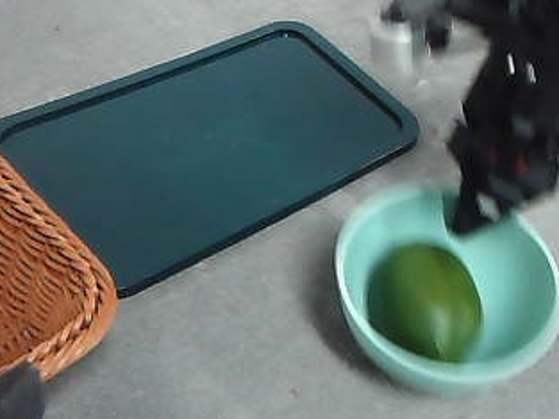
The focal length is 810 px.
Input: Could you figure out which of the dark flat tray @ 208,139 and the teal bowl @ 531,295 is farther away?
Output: the dark flat tray
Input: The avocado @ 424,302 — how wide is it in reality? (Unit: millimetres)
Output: That'd be about 67 mm.
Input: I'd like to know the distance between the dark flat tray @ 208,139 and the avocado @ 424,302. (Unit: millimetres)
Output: 204 mm or so.
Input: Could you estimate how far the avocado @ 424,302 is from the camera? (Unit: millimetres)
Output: 434 mm.
